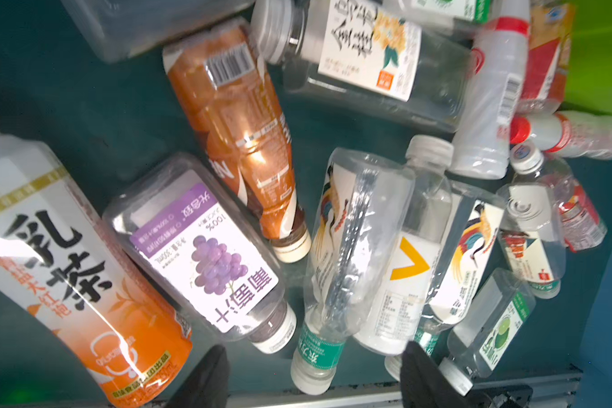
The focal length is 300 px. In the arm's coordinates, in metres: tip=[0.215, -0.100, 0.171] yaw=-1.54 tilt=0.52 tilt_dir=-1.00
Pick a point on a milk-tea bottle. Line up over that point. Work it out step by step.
Milk-tea bottle: pixel (41, 259)
Where the gripper would land: (228, 218)
Offset right in the image ≈ -0.094 m
Offset up in the image ≈ 0.000 m
Image right, in the arm's axes = (cos(yaw), sin(yaw)) = (cos(-1.54), sin(-1.54)) = (0.031, -1.000)
Image up, in the arm's axes = (-sin(yaw), cos(yaw)) = (1.000, 0.031)
Move = offset right × image right + offset up × image up = -0.094 × (0.031, -1.000) + 0.000 × (1.000, 0.031) = (-0.003, 0.094) m
Target = tip + move = (0.215, -0.100) + (-0.003, 0.094) = (0.212, -0.006) m
Distance to move = √((-0.003)² + 0.094²) = 0.094 m
Lined up before the move (within 0.02 m)? 0.094 ≥ 0.02, so no
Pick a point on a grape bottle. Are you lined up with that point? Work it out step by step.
Grape bottle: pixel (205, 255)
Where the gripper would land: (228, 218)
Offset right in the image ≈ -0.016 m
Offset up in the image ≈ -0.022 m
Image right, in the arm's axes = (cos(yaw), sin(yaw)) = (cos(-1.54), sin(-1.54)) = (0.031, -1.000)
Image up, in the arm's axes = (-sin(yaw), cos(yaw)) = (1.000, 0.031)
Move = offset right × image right + offset up × image up = -0.016 × (0.031, -1.000) + (-0.022) × (1.000, 0.031) = (-0.022, 0.015) m
Target = tip + move = (0.215, -0.100) + (-0.022, 0.015) = (0.193, -0.085) m
Distance to move = √((-0.022)² + 0.015²) = 0.027 m
Lined up (within 0.02 m)? 0.027 ≥ 0.02, so no
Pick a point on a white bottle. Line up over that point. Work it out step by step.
White bottle: pixel (402, 274)
Where the gripper would land: (228, 218)
Offset right in the image ≈ 0.139 m
Offset up in the image ≈ -0.063 m
Image right, in the arm's axes = (cos(yaw), sin(yaw)) = (cos(-1.54), sin(-1.54)) = (0.031, -1.000)
Image up, in the arm's axes = (-sin(yaw), cos(yaw)) = (1.000, 0.031)
Move = offset right × image right + offset up × image up = 0.139 × (0.031, -1.000) + (-0.063) × (1.000, 0.031) = (-0.059, -0.141) m
Target = tip + move = (0.215, -0.100) + (-0.059, -0.141) = (0.156, -0.241) m
Distance to move = √((-0.059)² + (-0.141)²) = 0.153 m
Lined up before the move (within 0.02 m)? 0.153 ≥ 0.02, so no
